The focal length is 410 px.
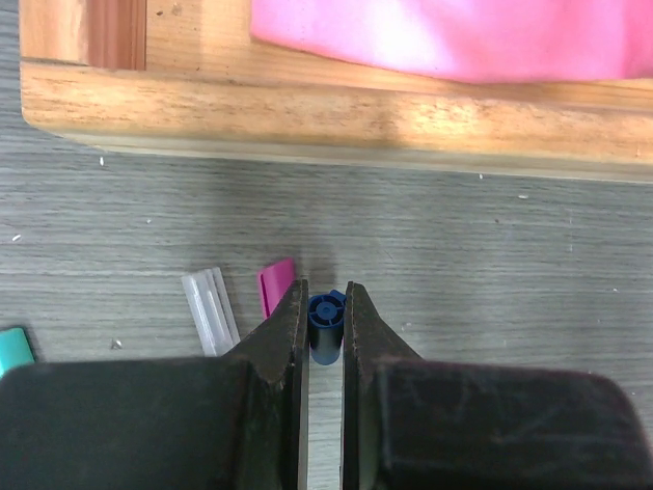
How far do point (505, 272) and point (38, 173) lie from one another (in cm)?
19.2

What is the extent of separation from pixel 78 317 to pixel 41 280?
0.76 inches

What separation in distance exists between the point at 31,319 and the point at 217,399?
160 millimetres

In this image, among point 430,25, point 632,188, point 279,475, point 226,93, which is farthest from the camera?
point 632,188

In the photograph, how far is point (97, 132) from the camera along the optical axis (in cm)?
10.9

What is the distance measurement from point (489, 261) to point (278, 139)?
0.112 metres

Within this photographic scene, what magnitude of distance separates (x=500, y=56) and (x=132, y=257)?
0.531 feet

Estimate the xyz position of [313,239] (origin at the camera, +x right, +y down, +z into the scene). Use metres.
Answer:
(-0.005, -0.002, 0.167)

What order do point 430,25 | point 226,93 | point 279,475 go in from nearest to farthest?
point 279,475, point 226,93, point 430,25

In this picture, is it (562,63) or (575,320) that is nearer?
(562,63)

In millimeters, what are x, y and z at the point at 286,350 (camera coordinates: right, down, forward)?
(-8, 22, 85)

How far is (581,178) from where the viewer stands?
171 mm

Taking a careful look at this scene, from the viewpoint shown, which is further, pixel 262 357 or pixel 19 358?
pixel 19 358

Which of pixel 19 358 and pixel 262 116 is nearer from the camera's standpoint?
pixel 262 116

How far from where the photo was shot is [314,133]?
0.112 metres

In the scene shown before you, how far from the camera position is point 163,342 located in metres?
0.162

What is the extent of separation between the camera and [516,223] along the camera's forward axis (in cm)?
17.7

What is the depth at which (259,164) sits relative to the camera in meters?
0.161

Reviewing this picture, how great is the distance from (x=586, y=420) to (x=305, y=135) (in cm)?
9.5

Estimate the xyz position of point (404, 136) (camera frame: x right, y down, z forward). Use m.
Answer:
(0.022, -0.031, 0.115)

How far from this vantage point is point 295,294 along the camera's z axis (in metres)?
0.129

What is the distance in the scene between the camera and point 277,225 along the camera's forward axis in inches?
6.47

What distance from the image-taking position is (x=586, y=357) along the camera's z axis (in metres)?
0.187
